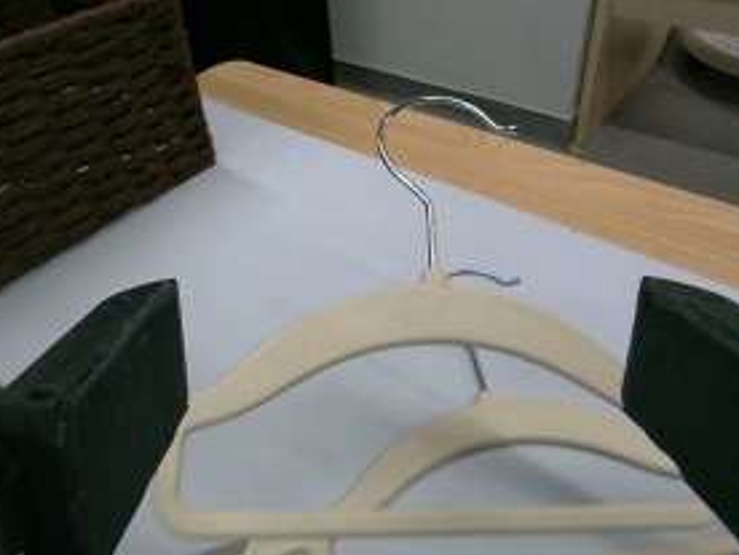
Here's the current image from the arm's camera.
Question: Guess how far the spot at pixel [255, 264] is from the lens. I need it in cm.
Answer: 32 centimeters

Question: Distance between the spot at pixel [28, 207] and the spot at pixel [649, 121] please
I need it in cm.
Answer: 155 centimeters

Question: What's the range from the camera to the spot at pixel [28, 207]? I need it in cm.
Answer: 31 centimeters

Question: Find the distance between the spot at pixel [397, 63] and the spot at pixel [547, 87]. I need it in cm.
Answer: 43 centimeters

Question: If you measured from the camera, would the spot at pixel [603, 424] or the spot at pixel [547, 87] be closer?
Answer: The spot at pixel [603, 424]

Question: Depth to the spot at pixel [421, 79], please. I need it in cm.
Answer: 161 centimeters

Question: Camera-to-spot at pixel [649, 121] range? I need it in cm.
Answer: 151 centimeters

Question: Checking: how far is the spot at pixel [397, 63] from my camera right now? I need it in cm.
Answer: 162 centimeters

